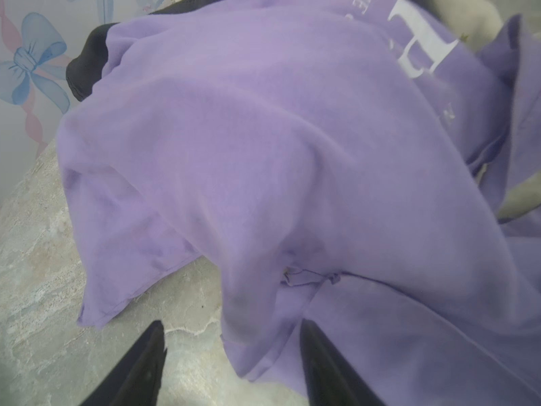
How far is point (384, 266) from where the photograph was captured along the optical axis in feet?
0.484

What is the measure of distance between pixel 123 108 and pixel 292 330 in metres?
0.200

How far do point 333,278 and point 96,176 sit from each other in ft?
0.681

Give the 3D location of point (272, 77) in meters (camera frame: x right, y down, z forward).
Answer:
(0.000, -0.046, 0.090)

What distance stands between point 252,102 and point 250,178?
0.027 meters

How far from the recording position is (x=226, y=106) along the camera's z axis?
87 millimetres

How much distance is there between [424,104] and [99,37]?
34.7 cm

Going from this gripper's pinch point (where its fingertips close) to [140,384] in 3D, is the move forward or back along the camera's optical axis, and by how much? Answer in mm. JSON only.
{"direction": "back", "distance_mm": 29}

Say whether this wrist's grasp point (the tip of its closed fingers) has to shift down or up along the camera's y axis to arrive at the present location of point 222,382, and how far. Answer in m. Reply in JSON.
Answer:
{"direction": "down", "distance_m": 0.098}

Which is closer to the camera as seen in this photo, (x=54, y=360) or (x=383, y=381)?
(x=383, y=381)

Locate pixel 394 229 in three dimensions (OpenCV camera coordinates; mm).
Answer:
(60, 13, 125)

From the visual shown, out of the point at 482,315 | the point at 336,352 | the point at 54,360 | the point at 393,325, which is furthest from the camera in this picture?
the point at 54,360

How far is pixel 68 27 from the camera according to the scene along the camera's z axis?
345 mm

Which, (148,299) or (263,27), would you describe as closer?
(263,27)

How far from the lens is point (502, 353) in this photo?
0.576ft

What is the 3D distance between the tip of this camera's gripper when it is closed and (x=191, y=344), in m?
0.151

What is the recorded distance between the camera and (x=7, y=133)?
0.325m

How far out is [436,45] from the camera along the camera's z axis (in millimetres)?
159

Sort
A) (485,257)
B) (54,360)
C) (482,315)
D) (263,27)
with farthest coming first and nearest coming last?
(54,360), (482,315), (485,257), (263,27)

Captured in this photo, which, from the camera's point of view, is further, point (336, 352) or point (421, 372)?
point (421, 372)

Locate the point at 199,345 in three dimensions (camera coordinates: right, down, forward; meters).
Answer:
(-0.068, 0.127, 0.207)

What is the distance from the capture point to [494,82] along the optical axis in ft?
0.525

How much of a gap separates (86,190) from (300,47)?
199 mm

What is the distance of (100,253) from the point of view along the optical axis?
6.78 inches

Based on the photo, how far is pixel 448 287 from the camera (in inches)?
6.12

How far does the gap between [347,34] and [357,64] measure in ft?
0.047

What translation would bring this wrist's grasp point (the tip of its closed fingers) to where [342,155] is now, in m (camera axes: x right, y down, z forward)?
(0.044, -0.067, 0.001)
